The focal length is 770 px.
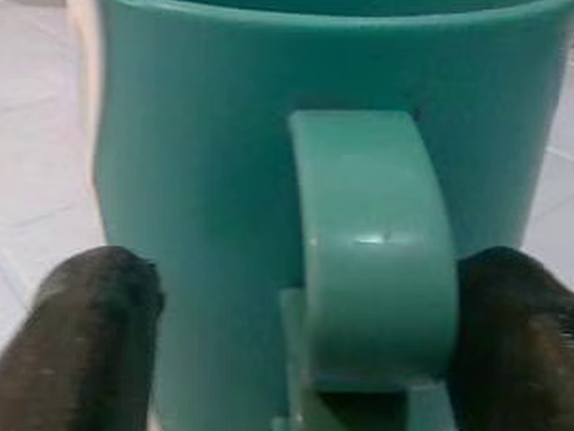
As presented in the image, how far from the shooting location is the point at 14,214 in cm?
25.1

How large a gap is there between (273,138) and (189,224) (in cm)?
1.8

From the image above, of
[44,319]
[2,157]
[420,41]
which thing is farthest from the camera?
[2,157]

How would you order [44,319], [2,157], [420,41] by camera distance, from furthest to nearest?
[2,157]
[420,41]
[44,319]

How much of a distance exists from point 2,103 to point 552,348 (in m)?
0.337

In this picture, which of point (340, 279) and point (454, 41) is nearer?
point (340, 279)

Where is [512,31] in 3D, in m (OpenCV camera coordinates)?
(0.028, -0.023, 0.101)

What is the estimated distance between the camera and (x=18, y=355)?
0.070 m

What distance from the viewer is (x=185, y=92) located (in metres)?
0.105

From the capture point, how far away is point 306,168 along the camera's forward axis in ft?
0.291

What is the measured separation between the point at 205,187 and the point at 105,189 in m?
0.029

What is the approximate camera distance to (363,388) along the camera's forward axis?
84 millimetres

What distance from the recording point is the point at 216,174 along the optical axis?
10.6 centimetres

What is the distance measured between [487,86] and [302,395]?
0.045m

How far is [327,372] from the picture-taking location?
0.268 feet

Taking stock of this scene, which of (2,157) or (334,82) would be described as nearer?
(334,82)

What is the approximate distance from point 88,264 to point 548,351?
5.4cm

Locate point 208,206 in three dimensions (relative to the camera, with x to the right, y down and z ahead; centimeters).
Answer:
(-1.1, -0.1, 10.7)

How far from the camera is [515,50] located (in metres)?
0.101

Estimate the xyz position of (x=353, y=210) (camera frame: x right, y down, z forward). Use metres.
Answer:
(0.007, 0.000, 0.083)

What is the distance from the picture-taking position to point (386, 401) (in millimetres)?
88

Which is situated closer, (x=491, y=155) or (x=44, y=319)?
(x=44, y=319)
